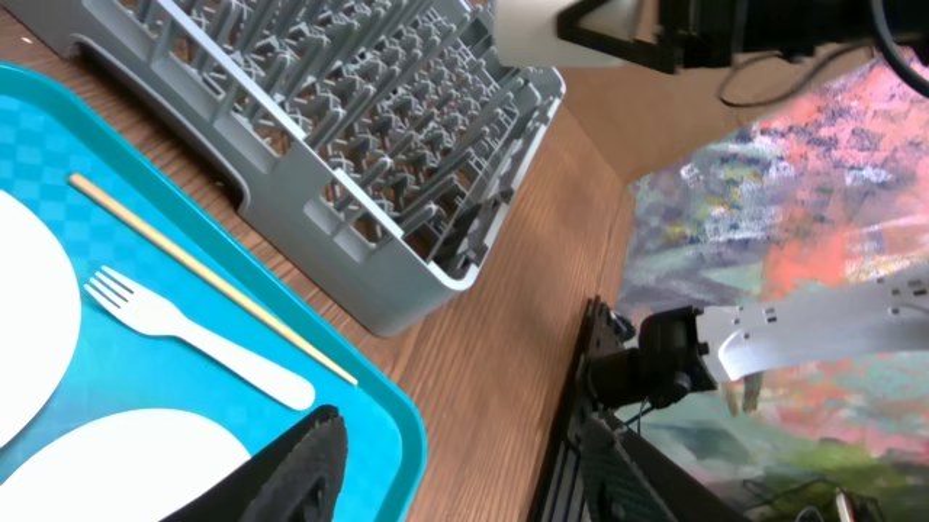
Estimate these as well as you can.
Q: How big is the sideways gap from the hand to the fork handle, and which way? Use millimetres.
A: With respect to the gripper tips, the lateral displacement of the fork handle is 143 millimetres left.
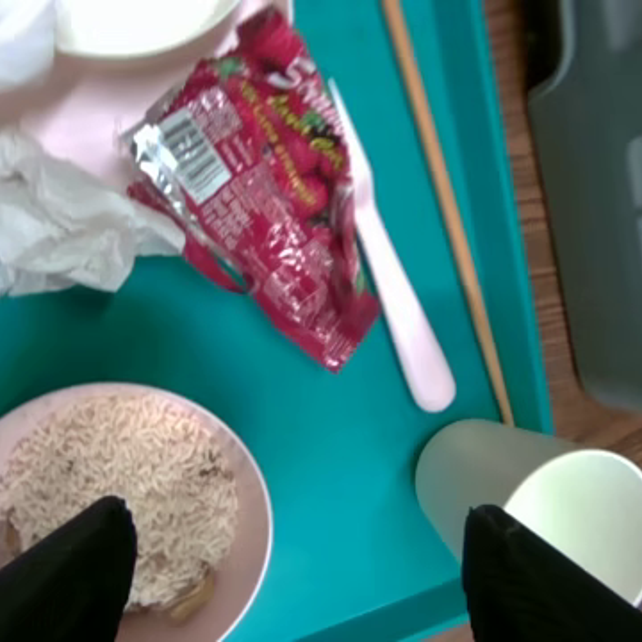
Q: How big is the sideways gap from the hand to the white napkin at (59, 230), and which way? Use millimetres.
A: With respect to the gripper tips, the lateral displacement of the white napkin at (59, 230) is 77 millimetres left.
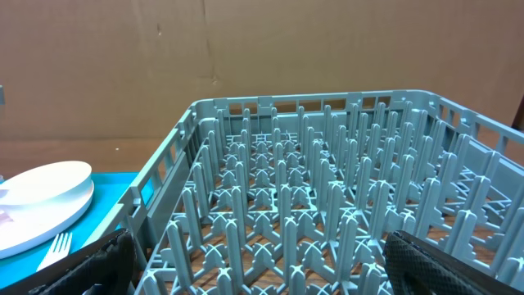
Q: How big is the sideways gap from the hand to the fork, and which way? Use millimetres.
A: With respect to the gripper tips, the lateral displacement of the fork is 249 millimetres left.
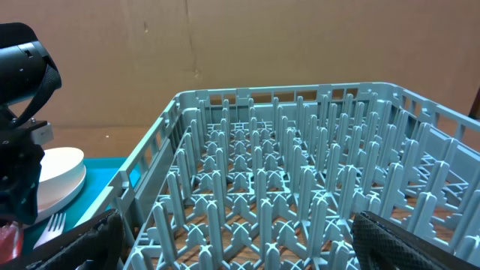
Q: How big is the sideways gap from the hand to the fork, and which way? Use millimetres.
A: With respect to the gripper tips, the lateral displacement of the fork is 248 millimetres left.
